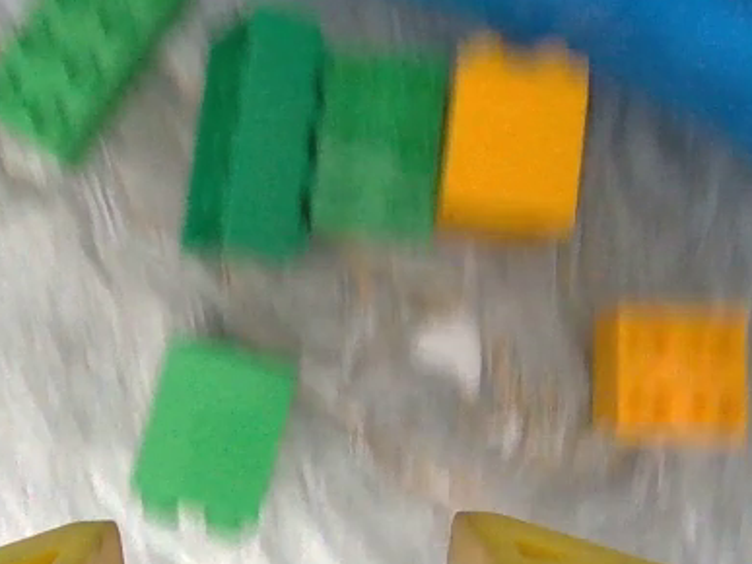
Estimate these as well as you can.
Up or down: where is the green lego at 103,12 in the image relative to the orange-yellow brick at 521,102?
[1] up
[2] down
[1]
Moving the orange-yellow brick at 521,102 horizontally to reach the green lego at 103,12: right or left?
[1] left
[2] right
[1]
